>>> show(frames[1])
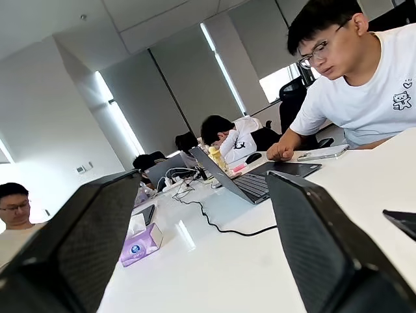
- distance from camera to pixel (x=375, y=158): 0.510 m
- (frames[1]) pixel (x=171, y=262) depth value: 0.517 m
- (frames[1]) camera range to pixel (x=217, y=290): 0.352 m
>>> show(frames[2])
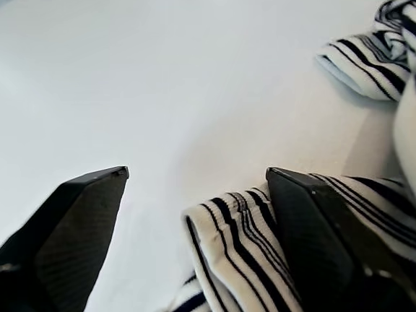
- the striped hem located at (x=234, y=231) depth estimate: 0.089 m
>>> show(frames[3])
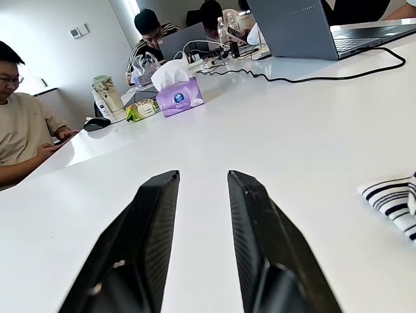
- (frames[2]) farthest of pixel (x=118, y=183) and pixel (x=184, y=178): Pixel (x=184, y=178)
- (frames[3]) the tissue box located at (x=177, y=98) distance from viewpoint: 0.576 m
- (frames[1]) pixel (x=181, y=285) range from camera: 0.412 m
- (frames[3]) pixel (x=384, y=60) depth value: 0.411 m
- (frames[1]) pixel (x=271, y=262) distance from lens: 0.350 m
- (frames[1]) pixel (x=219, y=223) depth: 0.604 m
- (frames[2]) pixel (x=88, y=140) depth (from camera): 0.150 m
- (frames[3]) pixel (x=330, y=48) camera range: 0.462 m
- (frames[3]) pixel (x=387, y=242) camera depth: 0.134 m
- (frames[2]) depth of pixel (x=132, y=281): 0.092 m
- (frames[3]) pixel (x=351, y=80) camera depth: 0.387 m
